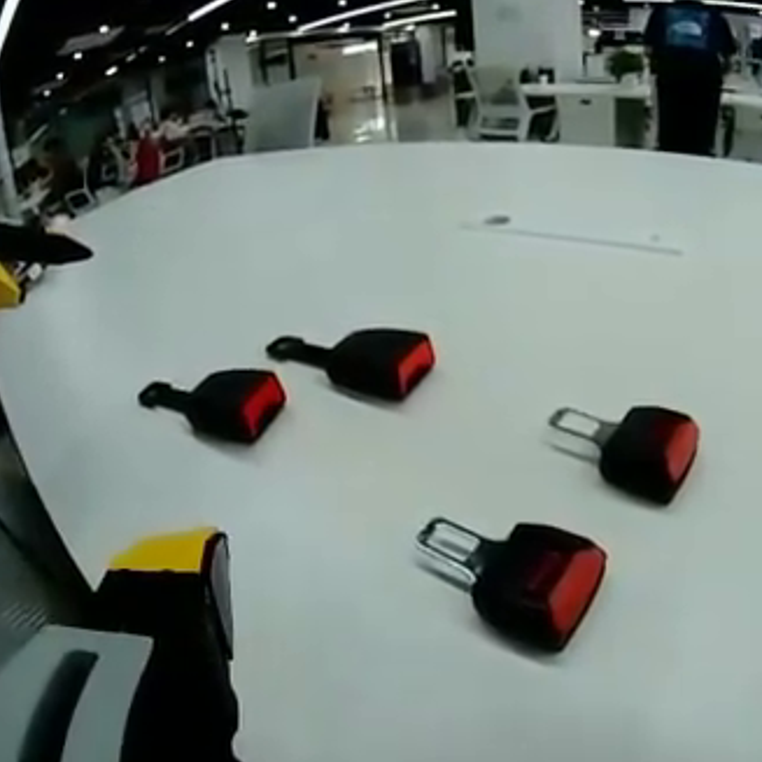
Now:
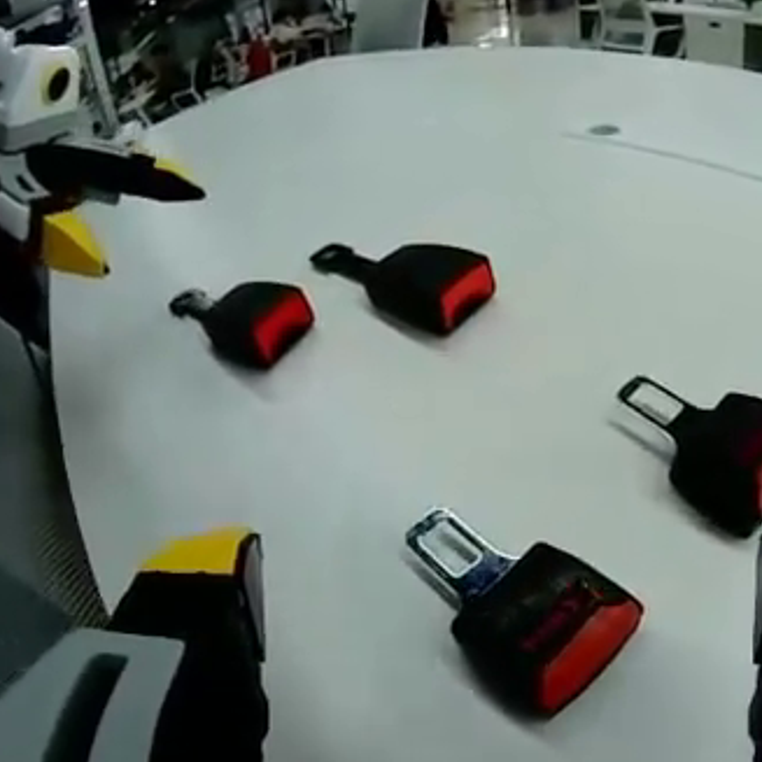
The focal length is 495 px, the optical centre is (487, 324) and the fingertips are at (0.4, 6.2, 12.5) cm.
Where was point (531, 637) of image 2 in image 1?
[532, 582]
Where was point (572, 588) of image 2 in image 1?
[552, 545]
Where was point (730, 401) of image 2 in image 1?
[634, 413]
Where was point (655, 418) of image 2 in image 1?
[581, 434]
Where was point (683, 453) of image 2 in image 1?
[606, 455]
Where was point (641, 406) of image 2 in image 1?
[568, 428]
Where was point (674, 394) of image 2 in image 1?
[591, 416]
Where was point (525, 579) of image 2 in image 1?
[516, 550]
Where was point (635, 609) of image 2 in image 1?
[600, 555]
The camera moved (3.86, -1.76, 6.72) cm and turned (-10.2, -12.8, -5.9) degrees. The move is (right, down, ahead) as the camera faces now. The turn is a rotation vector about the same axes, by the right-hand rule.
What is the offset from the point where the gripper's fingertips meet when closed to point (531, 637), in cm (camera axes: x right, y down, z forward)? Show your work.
In image 1: (532, 582)
Lens distortion: too large to triangulate
Estimated depth ~ 12.6 cm
Right of the camera ~ 1.3 cm
Down from the camera ~ 9.4 cm
Offset = (right, down, depth) - fingertips = (1.3, 9.4, 12.6) - (0.4, 6.2, 12.5) = (0.9, 3.2, 0.1) cm
If I closed now, would that point be between the fingertips? no
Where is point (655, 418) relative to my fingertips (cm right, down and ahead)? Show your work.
In image 1: (581, 434)
Lens distortion: small
With the camera's turn undone = (581, 434) rotated by (10.2, 12.8, 5.9) degrees = (691, 363)
Parallax in y = 363 - 418 = -55 px
Pixels from centre = 363 - 324 = 39 px
Depth = (focal length * move down - pixels from centre * move ahead) / parallax = (495 * (-1.76) - 39 * 6.72) / (-55) = (-871.2 - 262.08) / (-55) = -1133.28 / (-55) = 20.6 cm
Right of the camera ~ 7.4 cm
Down from the camera ~ 4.1 cm
Offset = (right, down, depth) - fingertips = (7.4, 4.1, 20.6) - (0.4, 6.2, 12.5) = (7.0, -2.1, 8.1) cm
If I closed now, would that point be between the fingertips? no
